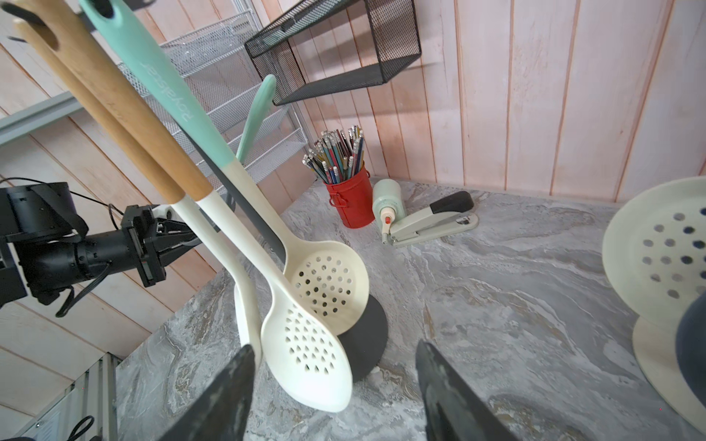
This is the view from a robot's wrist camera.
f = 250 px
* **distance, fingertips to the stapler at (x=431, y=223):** 15.1 inches
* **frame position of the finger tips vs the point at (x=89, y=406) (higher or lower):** higher
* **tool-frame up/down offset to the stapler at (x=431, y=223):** 4.6 inches down
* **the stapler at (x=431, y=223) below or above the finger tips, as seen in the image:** above
